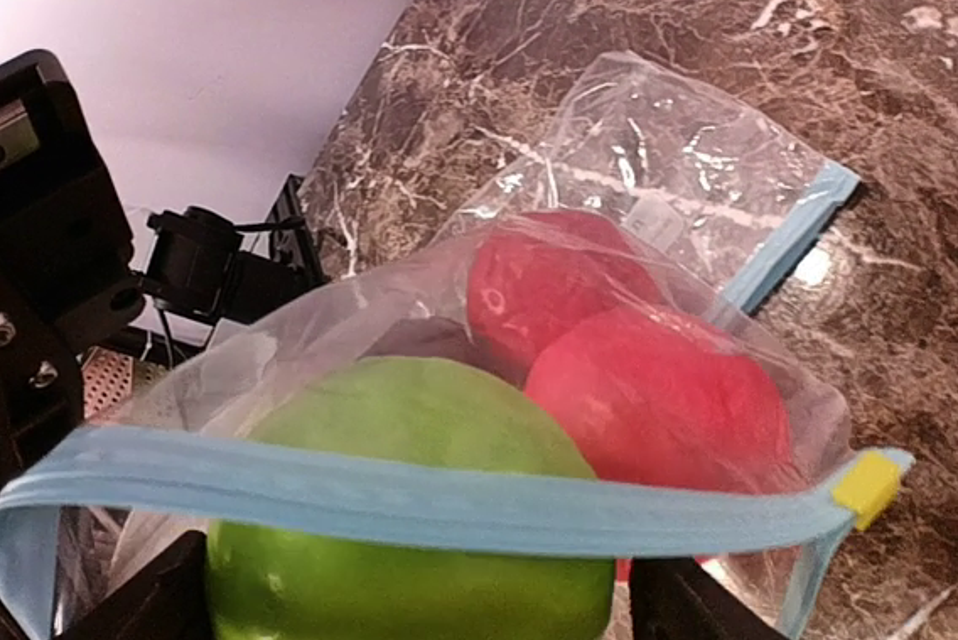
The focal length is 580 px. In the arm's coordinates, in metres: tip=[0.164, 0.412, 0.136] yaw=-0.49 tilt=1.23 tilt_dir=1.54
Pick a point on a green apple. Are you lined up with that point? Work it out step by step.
Green apple: at (306, 605)
Where the gripper would land if it went straight down: (424, 569)
Error right in the picture ≈ 0.007 m (measured in the arm's xy plane; from this camera angle, the point appears left of the landing spot)
Error up in the picture ≈ -0.007 m
Picture right, in the arm's axes = (cos(yaw), sin(yaw)) = (cos(-0.49), sin(-0.49)) = (0.882, -0.471)
Picture up, in the arm's axes = (-sin(yaw), cos(yaw)) = (0.471, 0.882)
Move = error right × picture right + error up × picture up = 0.007 × (0.882, -0.471) + (-0.007) × (0.471, 0.882) = (0.003, -0.009) m
Goal = tip + move = (0.164, 0.412) + (0.003, -0.009) = (0.167, 0.403) m
Distance to move = √(0.003² + (-0.009)²) = 0.009 m
Lined up (within 0.02 m)? 0.009 < 0.02, so yes
